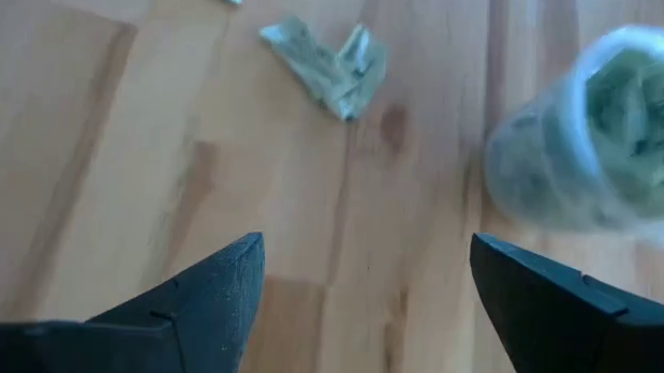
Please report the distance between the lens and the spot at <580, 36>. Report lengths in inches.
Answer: 11.1
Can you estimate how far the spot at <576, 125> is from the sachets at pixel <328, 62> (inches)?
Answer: 5.3
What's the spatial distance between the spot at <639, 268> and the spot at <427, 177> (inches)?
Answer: 7.0
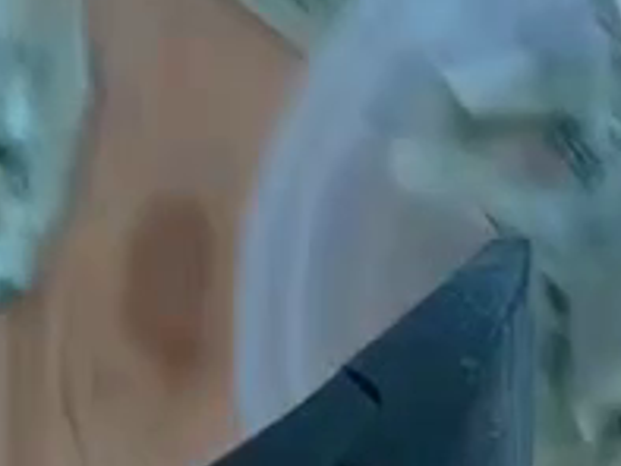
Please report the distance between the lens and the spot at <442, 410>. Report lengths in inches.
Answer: 2.8
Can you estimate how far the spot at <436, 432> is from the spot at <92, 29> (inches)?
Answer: 6.2
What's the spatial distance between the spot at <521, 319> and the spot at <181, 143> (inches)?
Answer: 4.9
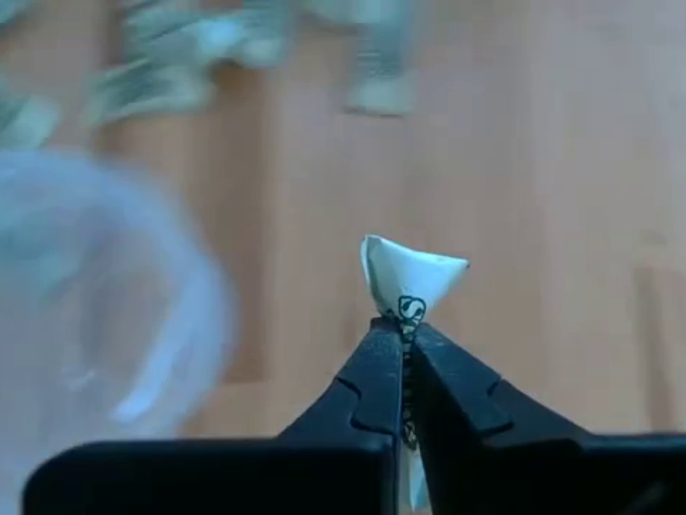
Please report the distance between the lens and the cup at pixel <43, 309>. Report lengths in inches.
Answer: 8.6
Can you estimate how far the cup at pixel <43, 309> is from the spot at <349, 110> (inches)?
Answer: 6.8
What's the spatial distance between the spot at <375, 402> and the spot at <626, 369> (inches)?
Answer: 7.7
